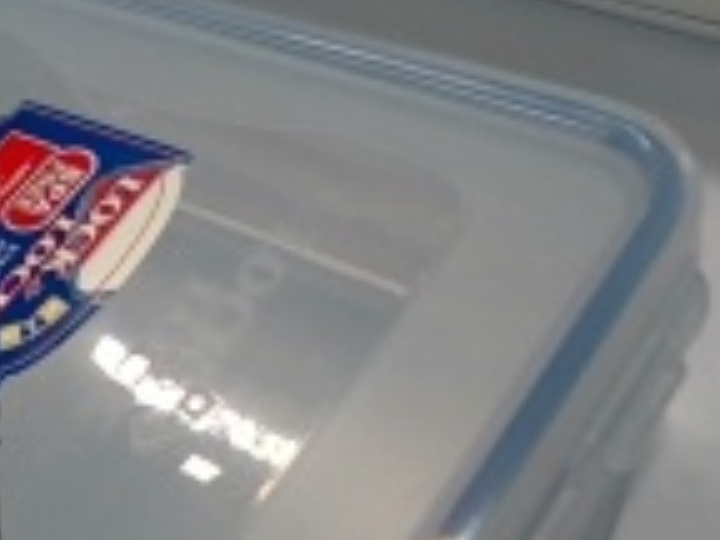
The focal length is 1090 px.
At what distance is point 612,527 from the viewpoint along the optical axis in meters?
0.197

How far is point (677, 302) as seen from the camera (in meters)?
0.156

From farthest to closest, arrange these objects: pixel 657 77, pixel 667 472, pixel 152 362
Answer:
pixel 657 77
pixel 667 472
pixel 152 362

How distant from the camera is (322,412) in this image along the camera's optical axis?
14.4 centimetres

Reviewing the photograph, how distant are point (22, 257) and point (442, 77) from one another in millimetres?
73

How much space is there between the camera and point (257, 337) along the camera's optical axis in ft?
0.504

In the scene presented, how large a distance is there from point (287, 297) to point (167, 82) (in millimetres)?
56

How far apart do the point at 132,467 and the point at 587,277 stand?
0.067 metres

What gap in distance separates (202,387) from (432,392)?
0.106 ft

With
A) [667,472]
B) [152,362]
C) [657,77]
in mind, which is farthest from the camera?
[657,77]

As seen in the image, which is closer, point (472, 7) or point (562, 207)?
point (562, 207)

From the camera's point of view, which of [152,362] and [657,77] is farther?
[657,77]

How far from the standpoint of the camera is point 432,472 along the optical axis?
0.136 meters

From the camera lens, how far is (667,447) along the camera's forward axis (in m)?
0.205

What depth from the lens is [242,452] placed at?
143 millimetres

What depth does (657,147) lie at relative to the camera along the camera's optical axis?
161mm

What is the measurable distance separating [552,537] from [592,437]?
0.55 inches

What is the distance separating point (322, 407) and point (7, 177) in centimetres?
7.7

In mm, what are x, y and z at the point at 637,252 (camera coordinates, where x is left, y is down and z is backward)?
(-37, -2, -151)

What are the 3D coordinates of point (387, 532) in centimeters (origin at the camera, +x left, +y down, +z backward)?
(-0.3, 3.2, -13.2)

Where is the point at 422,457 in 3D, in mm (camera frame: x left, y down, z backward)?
(-8, 24, -137)

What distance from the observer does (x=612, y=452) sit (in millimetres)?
145
